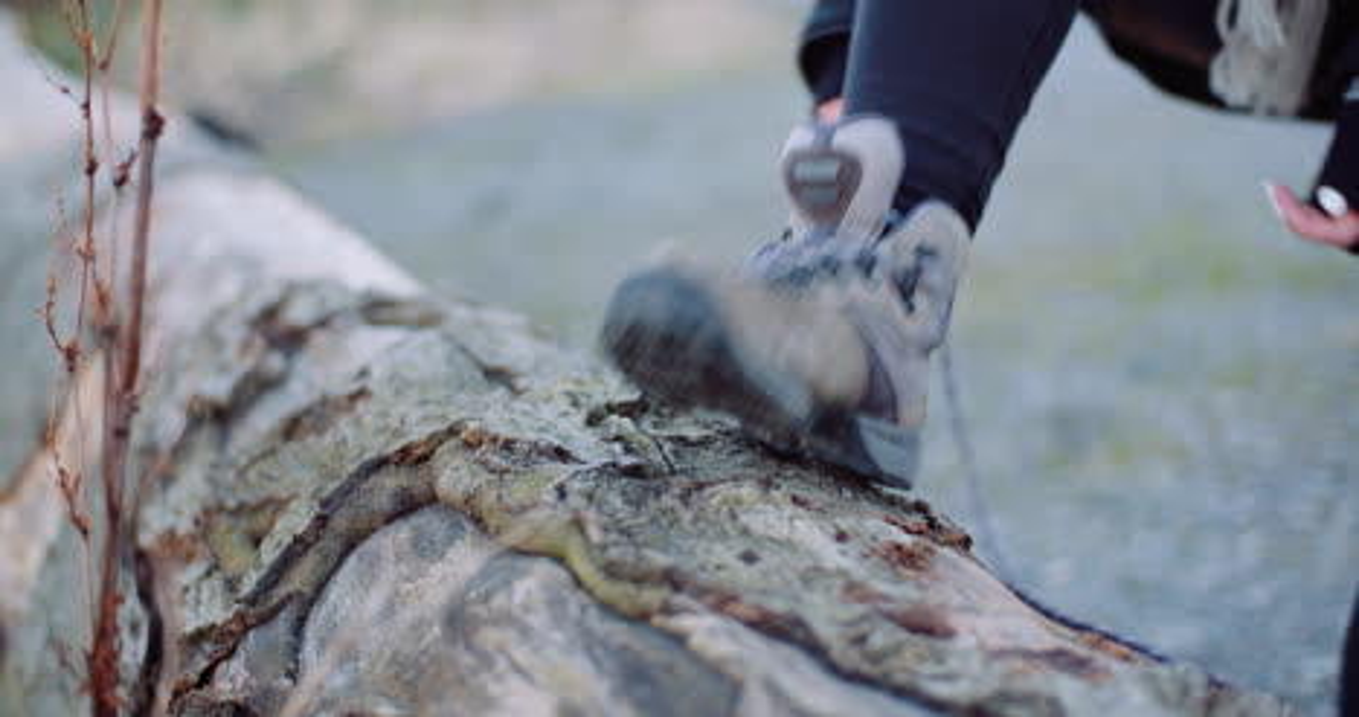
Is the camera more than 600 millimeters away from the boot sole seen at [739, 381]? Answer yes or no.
yes

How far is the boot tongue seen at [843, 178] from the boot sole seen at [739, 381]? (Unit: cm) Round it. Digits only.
19

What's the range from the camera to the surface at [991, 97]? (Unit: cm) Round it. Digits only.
118

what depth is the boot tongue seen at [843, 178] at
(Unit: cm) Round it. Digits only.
118

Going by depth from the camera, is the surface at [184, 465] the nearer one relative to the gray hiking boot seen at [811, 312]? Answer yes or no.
no

